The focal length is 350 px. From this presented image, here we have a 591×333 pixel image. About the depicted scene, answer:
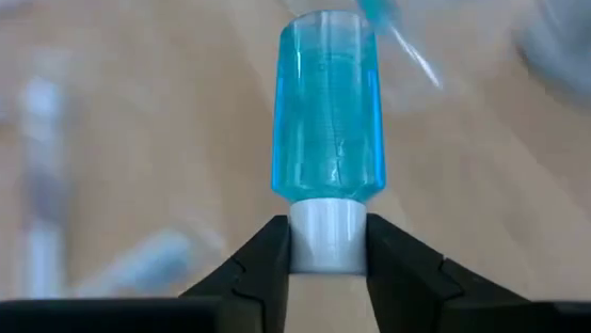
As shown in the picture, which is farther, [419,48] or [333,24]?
[419,48]

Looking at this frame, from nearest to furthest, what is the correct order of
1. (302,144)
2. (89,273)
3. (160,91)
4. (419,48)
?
(302,144) < (89,273) < (160,91) < (419,48)

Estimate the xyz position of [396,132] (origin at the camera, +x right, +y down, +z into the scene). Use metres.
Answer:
(0.064, -0.021, 0.221)

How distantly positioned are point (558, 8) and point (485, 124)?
0.091 metres

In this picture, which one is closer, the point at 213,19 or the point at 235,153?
the point at 235,153

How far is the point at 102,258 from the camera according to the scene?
172 mm

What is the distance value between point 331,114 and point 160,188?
13.0 cm

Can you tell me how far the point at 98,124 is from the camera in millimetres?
219

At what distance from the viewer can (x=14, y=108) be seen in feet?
0.738

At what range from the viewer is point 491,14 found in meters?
0.294

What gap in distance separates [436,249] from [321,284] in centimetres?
6.3

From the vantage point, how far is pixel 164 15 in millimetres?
284

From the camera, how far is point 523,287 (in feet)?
0.555

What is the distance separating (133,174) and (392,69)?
7.42 inches

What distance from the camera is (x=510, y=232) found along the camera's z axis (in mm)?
185

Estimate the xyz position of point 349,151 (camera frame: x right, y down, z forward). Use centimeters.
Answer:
(1.5, -0.4, 9.9)

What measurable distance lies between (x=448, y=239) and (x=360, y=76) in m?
0.117

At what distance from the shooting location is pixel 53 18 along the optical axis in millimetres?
279

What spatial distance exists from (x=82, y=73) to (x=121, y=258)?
0.150 metres

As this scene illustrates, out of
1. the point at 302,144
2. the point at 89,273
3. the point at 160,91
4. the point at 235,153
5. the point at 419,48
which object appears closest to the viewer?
the point at 302,144

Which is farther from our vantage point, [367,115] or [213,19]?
[213,19]

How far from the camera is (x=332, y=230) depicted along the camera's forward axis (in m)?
0.092

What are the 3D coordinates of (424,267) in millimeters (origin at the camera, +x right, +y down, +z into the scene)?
(26, 21, 70)
